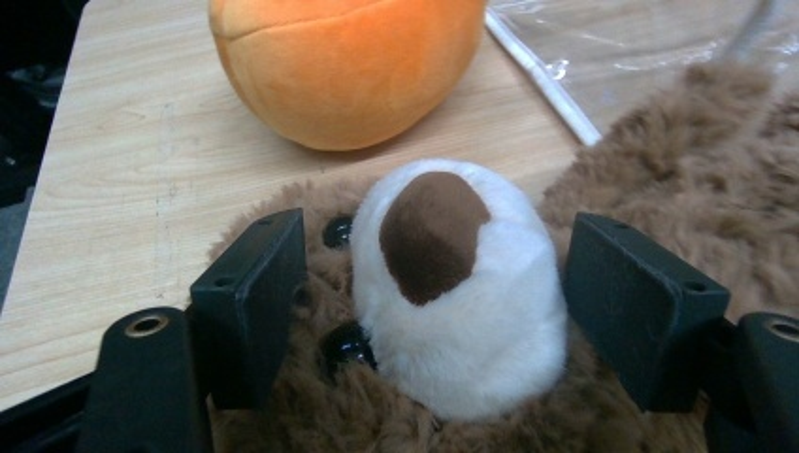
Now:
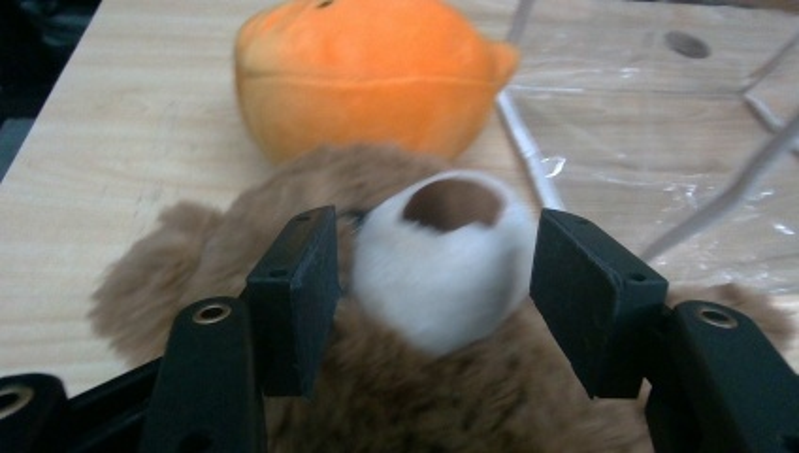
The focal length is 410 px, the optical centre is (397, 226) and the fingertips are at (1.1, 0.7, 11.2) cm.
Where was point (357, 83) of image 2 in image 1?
[340, 17]
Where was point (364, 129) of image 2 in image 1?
[359, 65]
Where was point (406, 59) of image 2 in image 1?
out of view
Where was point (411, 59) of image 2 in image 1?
out of view
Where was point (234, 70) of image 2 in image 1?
[215, 41]
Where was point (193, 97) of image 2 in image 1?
[185, 95]
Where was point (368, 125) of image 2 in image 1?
[362, 59]
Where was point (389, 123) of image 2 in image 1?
[382, 52]
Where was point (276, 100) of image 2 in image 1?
[263, 56]
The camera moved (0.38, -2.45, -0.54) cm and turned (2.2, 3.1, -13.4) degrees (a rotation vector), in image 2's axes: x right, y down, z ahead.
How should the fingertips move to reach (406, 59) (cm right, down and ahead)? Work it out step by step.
Match in image 1: out of view, so can't triangulate
Depth by eye ≈ 17.8 cm
Right of the camera = (x - centre x) * depth / focal length = (406 - 397) * 17.8 / 410 = 0.4 cm
Down from the camera = (y - centre y) * depth / focal length = (59 - 226) * 17.8 / 410 = -7.3 cm
Offset = (right, down, depth) - fingertips = (0.4, -7.3, 17.8) - (1.1, 0.7, 11.2) = (-0.7, -8.0, 6.6) cm
Would the fingertips close on that exact spot? no
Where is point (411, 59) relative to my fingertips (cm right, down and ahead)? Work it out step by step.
Match in image 1: out of view, so can't triangulate
Depth by eye ≈ 17.8 cm
Right of the camera = (x - centre x) * depth / focal length = (411 - 397) * 17.8 / 410 = 0.6 cm
Down from the camera = (y - centre y) * depth / focal length = (59 - 226) * 17.8 / 410 = -7.3 cm
Offset = (right, down, depth) - fingertips = (0.6, -7.3, 17.8) - (1.1, 0.7, 11.2) = (-0.5, -8.0, 6.6) cm
Would the fingertips close on that exact spot? no
